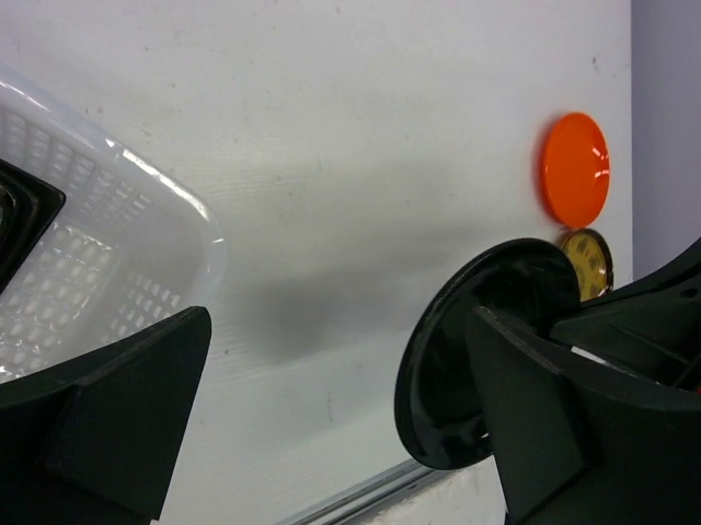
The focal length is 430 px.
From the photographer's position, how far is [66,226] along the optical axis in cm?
27.1

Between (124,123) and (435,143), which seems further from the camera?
(435,143)

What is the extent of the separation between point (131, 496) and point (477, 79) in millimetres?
485

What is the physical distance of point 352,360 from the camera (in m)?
0.401

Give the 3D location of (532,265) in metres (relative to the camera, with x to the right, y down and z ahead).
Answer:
(0.102, -0.002, 0.243)

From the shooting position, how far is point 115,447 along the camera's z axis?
92 millimetres

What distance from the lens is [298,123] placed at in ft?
1.167

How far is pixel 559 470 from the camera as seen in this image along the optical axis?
83mm

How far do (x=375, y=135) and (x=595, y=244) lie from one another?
0.390m

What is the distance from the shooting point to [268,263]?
0.350 metres

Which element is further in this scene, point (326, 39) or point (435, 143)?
point (435, 143)

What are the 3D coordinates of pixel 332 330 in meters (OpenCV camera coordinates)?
(-0.019, 0.056, 0.387)

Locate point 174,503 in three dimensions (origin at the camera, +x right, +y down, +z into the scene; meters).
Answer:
(-0.136, 0.179, 0.322)

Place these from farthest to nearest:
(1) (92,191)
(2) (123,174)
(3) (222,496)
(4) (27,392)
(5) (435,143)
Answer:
(5) (435,143), (3) (222,496), (1) (92,191), (2) (123,174), (4) (27,392)

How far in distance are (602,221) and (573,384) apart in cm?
63.8

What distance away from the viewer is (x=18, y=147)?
0.699 feet

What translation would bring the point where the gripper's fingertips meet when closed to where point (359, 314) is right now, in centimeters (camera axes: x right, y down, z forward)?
(1.2, 2.7, 25.2)

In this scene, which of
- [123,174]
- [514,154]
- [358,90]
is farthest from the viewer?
[514,154]

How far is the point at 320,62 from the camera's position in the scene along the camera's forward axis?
363mm

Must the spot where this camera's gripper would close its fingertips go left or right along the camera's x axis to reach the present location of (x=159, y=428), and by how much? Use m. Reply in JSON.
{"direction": "left", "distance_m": 0.045}

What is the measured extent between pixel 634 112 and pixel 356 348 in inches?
24.49

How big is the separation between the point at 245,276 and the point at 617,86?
61.6 cm

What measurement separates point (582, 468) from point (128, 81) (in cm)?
33.0

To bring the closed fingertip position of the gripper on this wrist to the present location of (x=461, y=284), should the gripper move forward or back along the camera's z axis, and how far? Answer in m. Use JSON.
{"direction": "forward", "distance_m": 0.065}

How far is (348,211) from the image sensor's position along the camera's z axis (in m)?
0.388

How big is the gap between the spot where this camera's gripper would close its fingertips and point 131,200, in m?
0.147

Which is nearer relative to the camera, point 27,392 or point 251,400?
point 27,392
